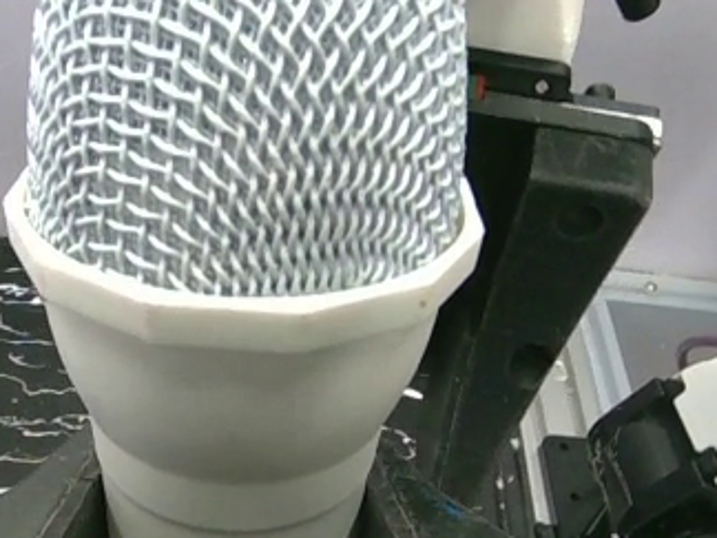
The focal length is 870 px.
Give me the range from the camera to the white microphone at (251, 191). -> 7.2 centimetres.
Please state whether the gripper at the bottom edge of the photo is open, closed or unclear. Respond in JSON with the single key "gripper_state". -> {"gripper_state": "unclear"}
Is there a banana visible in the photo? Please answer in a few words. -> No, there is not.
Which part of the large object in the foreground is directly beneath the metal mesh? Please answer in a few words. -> The white rim and body.
